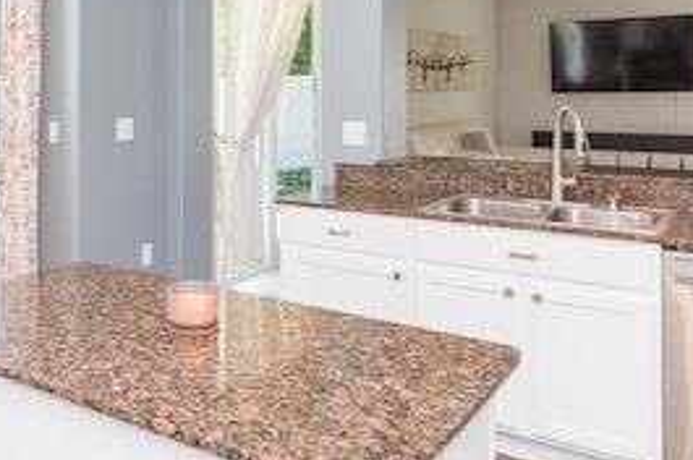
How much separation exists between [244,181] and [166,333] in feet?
11.4

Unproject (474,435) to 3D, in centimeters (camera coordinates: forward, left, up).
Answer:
(147, -19, -33)

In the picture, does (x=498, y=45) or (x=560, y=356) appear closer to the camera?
(x=560, y=356)

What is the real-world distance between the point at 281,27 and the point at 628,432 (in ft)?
9.57

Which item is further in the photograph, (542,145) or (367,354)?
(542,145)

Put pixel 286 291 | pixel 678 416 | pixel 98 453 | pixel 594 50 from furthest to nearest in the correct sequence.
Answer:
pixel 594 50 → pixel 286 291 → pixel 678 416 → pixel 98 453

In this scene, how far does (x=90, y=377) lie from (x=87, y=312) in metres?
0.37

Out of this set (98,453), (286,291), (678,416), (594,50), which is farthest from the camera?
(594,50)

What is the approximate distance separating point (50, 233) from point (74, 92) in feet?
2.47

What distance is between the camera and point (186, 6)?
4188 mm

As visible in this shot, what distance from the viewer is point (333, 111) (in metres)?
3.86

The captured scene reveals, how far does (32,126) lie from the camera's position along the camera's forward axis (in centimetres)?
378

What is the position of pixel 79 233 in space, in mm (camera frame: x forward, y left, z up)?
(3844, 1325, -28)

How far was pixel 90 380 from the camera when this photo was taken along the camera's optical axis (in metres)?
1.29

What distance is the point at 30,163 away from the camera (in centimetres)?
379

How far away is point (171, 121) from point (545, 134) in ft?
17.3

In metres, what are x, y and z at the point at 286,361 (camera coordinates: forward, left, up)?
(1.43, 0.11, -0.22)

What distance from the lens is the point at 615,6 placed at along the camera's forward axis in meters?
8.17

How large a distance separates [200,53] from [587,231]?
93.1 inches

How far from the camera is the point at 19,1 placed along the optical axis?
367cm

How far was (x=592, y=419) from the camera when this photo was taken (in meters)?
3.01

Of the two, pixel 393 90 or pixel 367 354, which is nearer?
pixel 367 354

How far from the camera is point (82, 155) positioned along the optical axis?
3.78m
